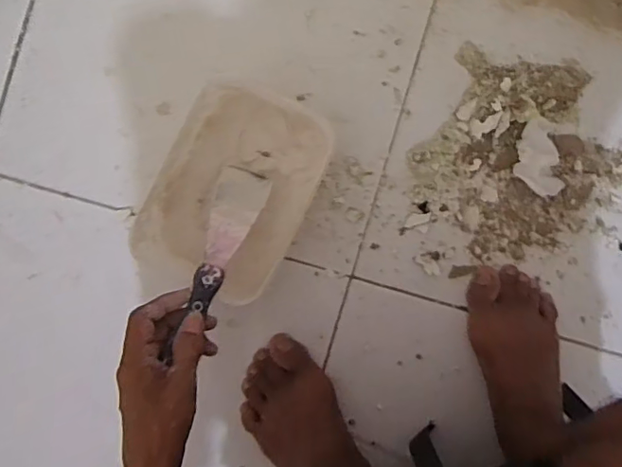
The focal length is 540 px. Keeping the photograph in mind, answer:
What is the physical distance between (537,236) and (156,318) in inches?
15.71

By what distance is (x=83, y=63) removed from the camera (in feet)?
1.887

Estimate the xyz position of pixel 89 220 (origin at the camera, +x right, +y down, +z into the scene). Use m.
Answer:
(-0.236, -0.017, 0.610)

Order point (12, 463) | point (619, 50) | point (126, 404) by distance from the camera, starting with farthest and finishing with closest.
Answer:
point (12, 463) → point (619, 50) → point (126, 404)

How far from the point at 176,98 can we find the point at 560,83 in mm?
411

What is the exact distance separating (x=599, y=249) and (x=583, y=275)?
0.034 meters

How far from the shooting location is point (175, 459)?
1.500ft

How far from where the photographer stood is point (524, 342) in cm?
57.7

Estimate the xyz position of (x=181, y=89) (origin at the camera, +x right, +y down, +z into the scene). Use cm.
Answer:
(-13.5, -15.3, 57.4)

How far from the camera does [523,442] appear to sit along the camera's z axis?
56.8 cm

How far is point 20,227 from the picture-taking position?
607 millimetres

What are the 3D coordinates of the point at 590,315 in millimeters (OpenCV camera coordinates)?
(314, 92, 596)

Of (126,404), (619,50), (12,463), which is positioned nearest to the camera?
(126,404)

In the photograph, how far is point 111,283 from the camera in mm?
631

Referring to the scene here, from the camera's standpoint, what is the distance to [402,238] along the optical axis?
589 millimetres

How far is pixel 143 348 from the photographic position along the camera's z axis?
46.9 cm

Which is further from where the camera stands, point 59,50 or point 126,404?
point 59,50

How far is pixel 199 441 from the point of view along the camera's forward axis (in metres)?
0.626

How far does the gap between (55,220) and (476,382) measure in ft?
1.586

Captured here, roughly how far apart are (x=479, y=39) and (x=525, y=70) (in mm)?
61

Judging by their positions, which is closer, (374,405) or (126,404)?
(126,404)

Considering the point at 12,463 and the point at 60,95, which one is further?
the point at 12,463

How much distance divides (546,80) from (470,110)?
8.8cm
